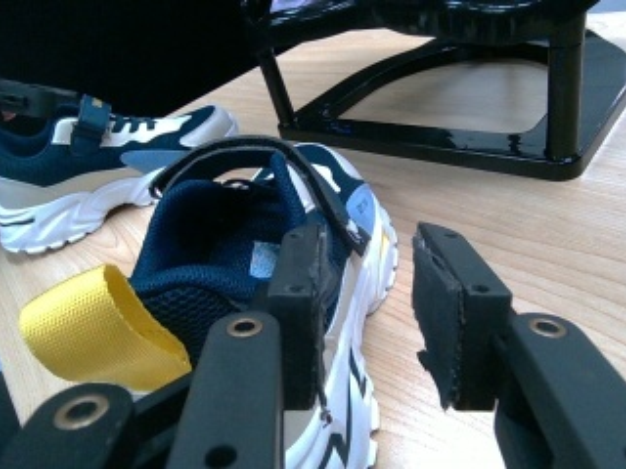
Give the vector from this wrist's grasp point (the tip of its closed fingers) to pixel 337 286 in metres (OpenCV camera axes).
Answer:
(-0.005, 0.012, 0.042)

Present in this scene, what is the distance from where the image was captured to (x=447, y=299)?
78 millimetres

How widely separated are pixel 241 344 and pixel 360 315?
0.127 m

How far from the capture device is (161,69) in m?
1.206

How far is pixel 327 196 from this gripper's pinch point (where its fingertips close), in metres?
0.051

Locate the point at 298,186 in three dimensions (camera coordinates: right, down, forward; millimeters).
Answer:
(-5, -17, 150)

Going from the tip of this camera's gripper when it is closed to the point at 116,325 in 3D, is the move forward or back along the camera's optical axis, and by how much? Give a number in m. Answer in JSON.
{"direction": "back", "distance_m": 0.022}

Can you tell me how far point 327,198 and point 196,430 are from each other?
0.375ft

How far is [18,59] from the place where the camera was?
3.283 feet

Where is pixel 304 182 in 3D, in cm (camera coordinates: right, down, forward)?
(-0.3, -1.9, 15.4)

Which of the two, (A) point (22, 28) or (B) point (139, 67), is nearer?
(A) point (22, 28)

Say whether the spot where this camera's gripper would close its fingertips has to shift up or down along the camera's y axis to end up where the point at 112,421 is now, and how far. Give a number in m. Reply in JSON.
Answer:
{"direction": "down", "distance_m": 0.017}

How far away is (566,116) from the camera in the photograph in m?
0.226

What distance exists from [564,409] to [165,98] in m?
1.339

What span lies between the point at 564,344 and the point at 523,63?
1.326ft

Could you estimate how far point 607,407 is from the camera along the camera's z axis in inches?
1.98

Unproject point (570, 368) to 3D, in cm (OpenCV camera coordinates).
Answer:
(3.6, 1.9, 5.7)

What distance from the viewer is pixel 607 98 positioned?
27.6 cm

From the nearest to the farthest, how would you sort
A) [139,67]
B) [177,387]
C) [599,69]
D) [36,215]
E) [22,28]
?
[177,387] < [599,69] < [36,215] < [22,28] < [139,67]

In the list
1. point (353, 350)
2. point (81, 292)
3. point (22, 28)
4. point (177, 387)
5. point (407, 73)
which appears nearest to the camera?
point (177, 387)

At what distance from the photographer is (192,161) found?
0.568 ft

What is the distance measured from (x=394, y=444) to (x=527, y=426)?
106mm

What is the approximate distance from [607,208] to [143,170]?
0.340 metres

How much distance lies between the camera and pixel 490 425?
15.1cm

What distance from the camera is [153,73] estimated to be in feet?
3.926

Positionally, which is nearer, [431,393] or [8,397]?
[431,393]
